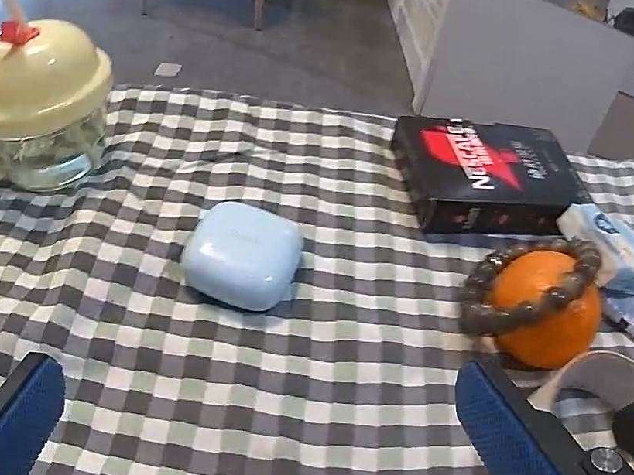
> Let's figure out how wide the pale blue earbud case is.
4.8cm
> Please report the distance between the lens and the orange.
17.5cm
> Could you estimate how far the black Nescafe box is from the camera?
24.7cm
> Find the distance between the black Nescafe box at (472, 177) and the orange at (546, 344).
10.6cm
